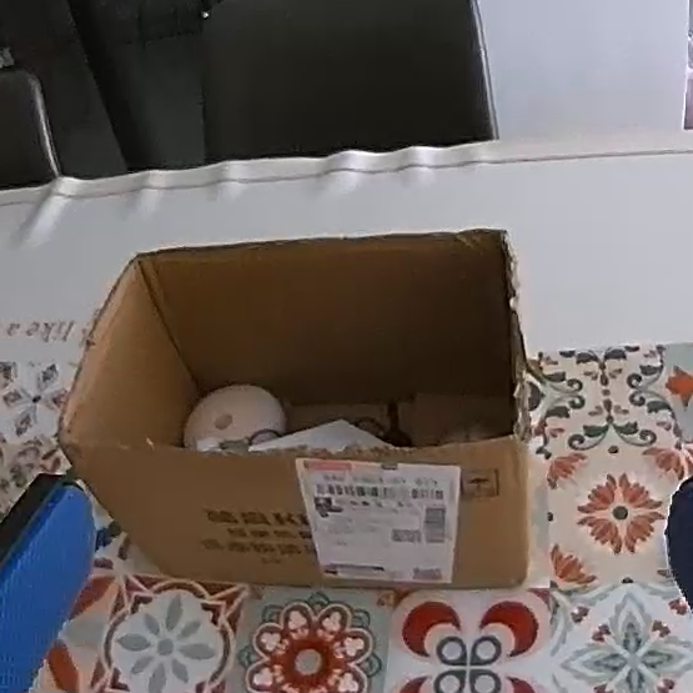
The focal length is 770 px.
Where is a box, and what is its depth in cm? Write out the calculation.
Position in the image: (400, 326)
Edge pixels: (286, 241), (303, 583)
Apparent span = √((303 - 286)² + (583 - 241)²) = 342 px
Real span ≈ 20.1 cm
Distance from the camera = focal length × real span / apparent span = 770 × 20.1 / 342 = 45.3 cm
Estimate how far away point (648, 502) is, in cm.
44.5
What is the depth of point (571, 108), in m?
1.656
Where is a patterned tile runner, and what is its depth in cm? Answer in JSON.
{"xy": [593, 653], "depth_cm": 37.8}
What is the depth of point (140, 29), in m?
1.745
